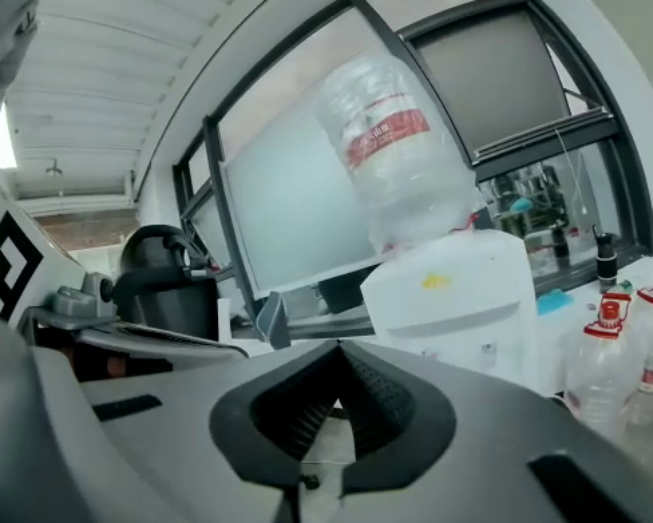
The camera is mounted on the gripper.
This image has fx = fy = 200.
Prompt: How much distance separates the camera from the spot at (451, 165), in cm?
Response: The spot at (451, 165) sits about 31.6 cm away.

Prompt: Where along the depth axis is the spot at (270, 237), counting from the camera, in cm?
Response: 150.7 cm, roughly.

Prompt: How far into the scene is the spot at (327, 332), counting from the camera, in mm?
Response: 1323 mm from the camera.

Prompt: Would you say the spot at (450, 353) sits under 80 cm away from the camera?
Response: yes

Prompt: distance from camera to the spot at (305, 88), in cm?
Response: The depth is 108.0 cm.

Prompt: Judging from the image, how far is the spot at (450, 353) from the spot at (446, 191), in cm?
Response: Close to 32.3 cm.

